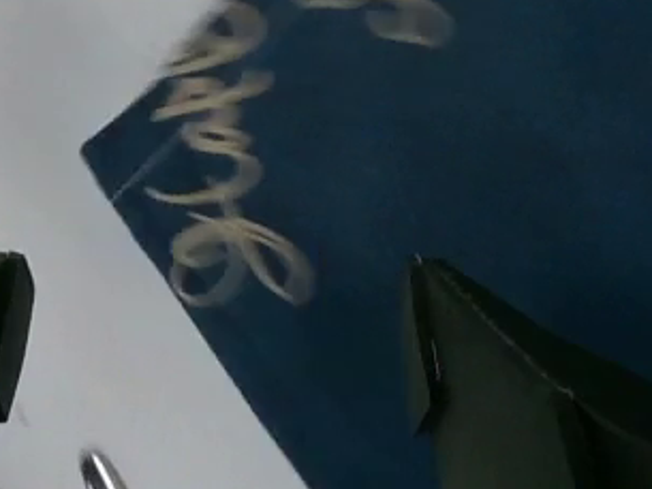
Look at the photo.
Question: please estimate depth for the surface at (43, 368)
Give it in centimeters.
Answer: 30.3

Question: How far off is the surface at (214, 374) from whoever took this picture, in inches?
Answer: 10.7

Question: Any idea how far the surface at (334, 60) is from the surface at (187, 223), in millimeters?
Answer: 71

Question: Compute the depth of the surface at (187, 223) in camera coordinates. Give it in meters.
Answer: 0.258

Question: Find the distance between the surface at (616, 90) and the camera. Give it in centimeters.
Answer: 20.0

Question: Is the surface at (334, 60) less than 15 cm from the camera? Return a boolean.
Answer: False

